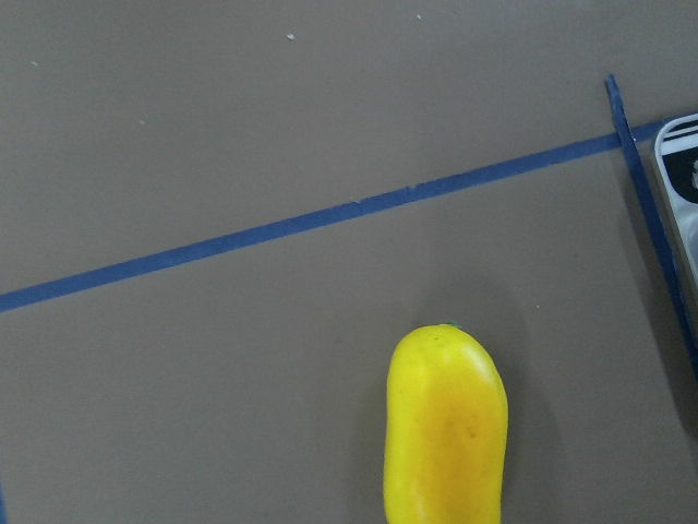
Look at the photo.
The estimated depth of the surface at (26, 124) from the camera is 30.0 centimeters.
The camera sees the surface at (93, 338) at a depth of 29.0 centimeters.
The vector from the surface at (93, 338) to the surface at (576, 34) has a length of 34.2 centimeters.
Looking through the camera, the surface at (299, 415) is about 28.8 centimeters away.
